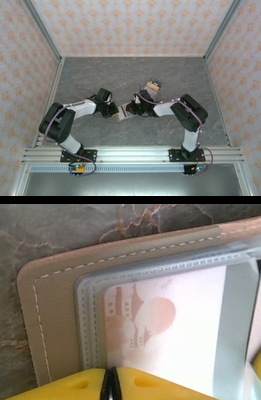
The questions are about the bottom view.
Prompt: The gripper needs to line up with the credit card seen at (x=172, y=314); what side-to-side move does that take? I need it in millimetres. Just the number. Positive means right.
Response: 18

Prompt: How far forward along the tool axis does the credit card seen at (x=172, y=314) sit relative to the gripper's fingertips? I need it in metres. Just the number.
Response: 0.007

